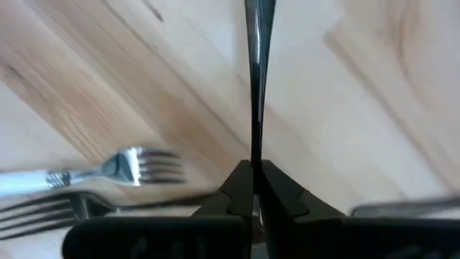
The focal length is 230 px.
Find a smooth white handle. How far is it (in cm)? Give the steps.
Position in the image: (26, 182)
Opposite edges: (23, 171), (25, 194)
Span in the image = sqrt((25 - 23)^2 + (194 - 171)^2) = 23 px
True span ≈ 1.4 cm
Distance = focal length * true span / span in the image = 230 * 1.4 / 23 = 14.0 cm
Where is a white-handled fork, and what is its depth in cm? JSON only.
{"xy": [141, 165], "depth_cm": 14.6}
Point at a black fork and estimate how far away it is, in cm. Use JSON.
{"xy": [69, 208], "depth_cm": 14.7}
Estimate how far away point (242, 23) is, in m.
0.136
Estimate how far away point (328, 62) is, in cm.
14.0
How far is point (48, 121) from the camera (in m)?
0.141
